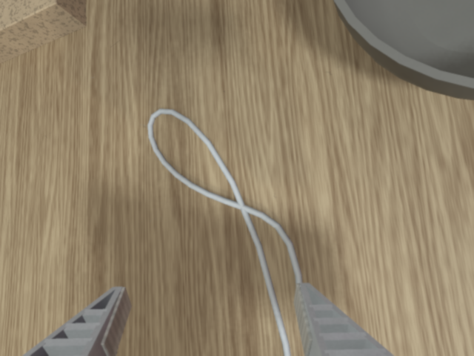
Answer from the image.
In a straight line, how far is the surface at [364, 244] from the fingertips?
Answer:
~7.7 centimeters
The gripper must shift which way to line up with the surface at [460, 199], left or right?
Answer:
right
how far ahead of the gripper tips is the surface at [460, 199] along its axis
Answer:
~2.9 centimeters
